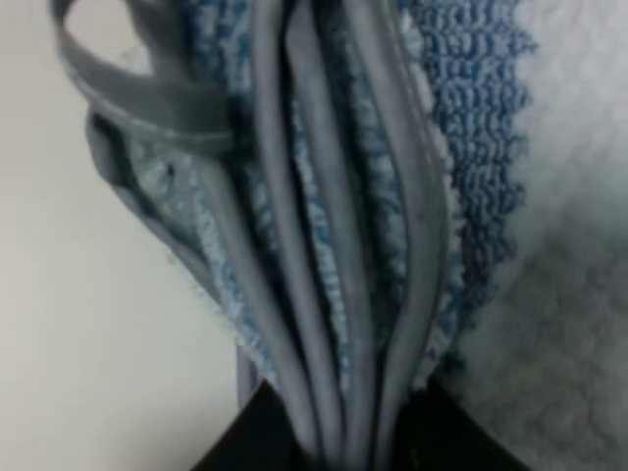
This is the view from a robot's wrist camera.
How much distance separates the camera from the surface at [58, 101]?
15.1 centimeters or so.

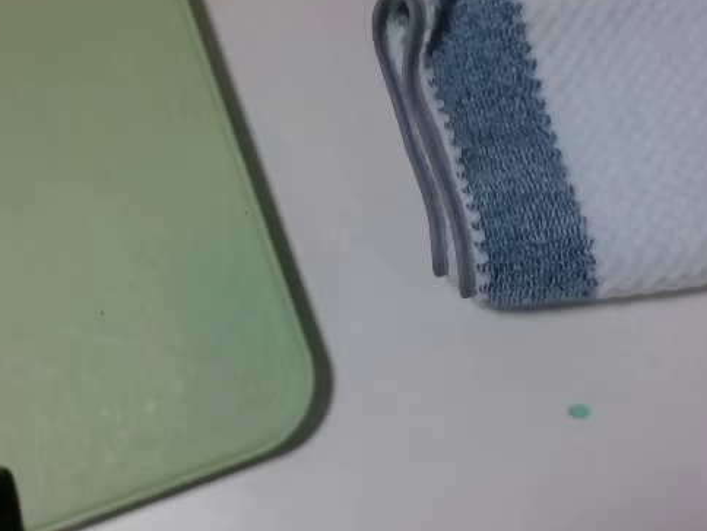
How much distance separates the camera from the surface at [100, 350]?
39.2 centimeters or so.

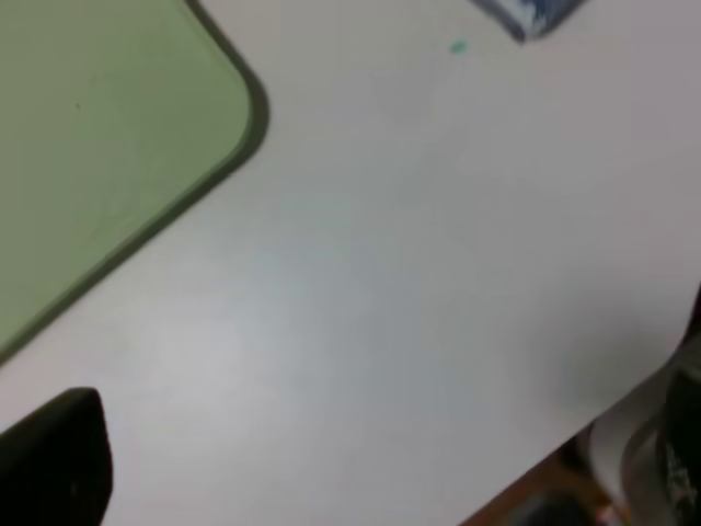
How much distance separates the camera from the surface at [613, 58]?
32.6 centimeters or so.

